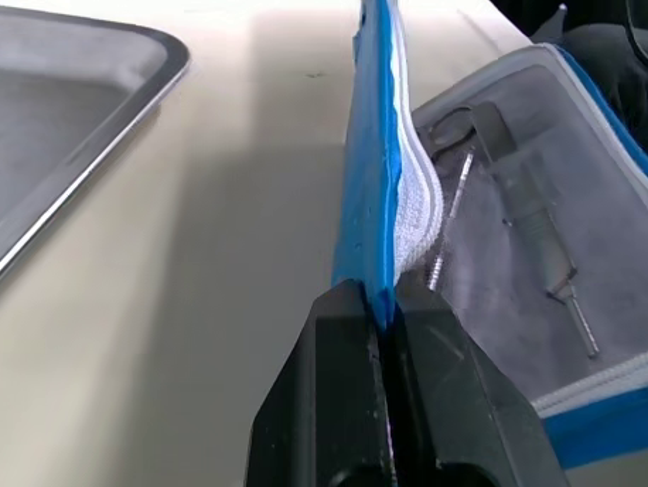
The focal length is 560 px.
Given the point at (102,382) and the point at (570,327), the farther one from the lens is the point at (102,382).
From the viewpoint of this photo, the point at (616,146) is 14.9 cm away.
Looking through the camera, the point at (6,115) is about 26.4 cm away.
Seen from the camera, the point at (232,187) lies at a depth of 22.3 cm.
